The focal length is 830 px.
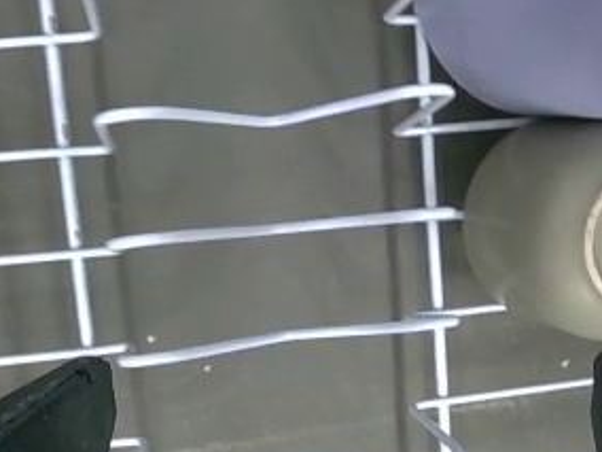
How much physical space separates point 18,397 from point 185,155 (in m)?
0.151

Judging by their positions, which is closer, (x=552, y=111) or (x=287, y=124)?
(x=552, y=111)

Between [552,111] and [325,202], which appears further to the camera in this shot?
[325,202]

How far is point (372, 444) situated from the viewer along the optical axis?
0.947ft

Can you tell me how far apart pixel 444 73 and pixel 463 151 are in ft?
0.086

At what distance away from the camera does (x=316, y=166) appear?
0.893 ft

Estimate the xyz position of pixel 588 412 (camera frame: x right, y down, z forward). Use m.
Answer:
(0.106, 0.069, 0.298)

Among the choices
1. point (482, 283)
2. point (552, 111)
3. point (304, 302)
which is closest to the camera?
point (552, 111)

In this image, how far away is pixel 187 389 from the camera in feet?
0.909

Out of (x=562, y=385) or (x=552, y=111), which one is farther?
(x=562, y=385)

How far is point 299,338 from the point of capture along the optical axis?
278 mm

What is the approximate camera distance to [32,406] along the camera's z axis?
118 millimetres

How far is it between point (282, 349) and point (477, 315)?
0.227 feet

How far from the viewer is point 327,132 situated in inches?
10.67

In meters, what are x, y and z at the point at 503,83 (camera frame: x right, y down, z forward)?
(0.054, -0.038, 0.221)

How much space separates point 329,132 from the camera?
0.271 meters

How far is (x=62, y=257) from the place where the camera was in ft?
0.865

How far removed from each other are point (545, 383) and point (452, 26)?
13.8 centimetres

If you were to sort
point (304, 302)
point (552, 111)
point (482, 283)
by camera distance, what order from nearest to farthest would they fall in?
point (552, 111) < point (482, 283) < point (304, 302)

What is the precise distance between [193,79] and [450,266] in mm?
105

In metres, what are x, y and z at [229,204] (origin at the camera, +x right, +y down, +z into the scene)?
(-0.023, -0.007, 0.270)

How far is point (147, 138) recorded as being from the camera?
26.4cm

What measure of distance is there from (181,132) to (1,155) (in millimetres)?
54
